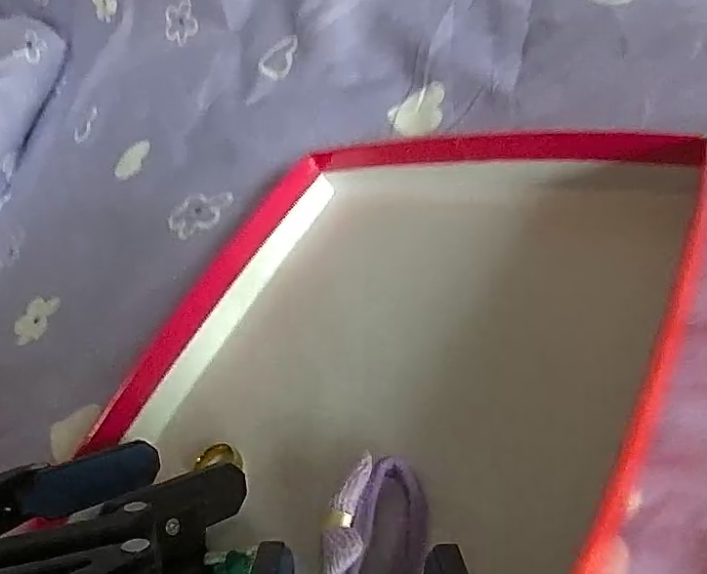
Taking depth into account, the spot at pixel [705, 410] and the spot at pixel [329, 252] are 0.191 m apart.
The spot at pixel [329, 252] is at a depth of 0.297 m.
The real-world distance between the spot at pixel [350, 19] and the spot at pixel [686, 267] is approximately 0.329 m.
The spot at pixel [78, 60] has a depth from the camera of 0.611 m.
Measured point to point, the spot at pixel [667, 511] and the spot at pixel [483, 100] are 0.244 m apart.
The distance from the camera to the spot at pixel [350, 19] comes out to 0.407 m.
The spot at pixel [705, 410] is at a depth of 0.153 m.
